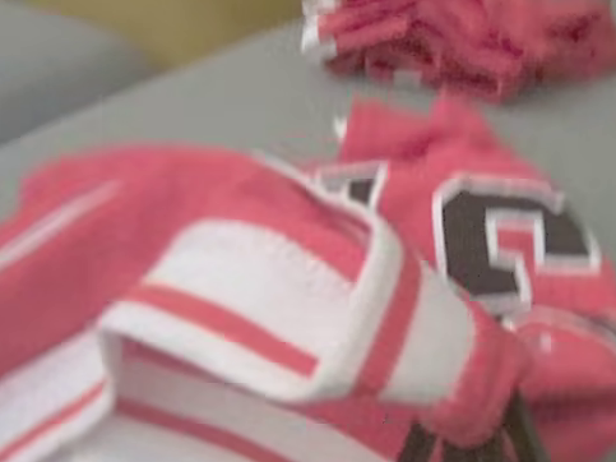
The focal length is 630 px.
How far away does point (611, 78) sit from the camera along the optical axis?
360mm

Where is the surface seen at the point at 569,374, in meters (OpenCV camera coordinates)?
(0.053, 0.029, 0.120)

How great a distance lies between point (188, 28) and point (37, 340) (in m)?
0.582

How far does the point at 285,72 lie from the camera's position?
0.426 m

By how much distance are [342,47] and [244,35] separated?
1.016 feet

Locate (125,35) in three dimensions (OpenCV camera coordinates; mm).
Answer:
(-182, -199, 753)

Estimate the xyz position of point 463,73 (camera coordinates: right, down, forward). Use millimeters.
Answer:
(88, -90, 365)

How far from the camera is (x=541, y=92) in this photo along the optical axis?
14.03 inches

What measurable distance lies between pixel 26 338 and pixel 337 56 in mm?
289

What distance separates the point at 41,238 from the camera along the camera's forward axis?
159 mm

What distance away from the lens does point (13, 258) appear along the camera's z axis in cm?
15.9

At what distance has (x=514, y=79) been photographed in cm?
35.0

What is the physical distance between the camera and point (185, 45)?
0.711 metres

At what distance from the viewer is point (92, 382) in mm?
153

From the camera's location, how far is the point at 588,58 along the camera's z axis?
366 mm
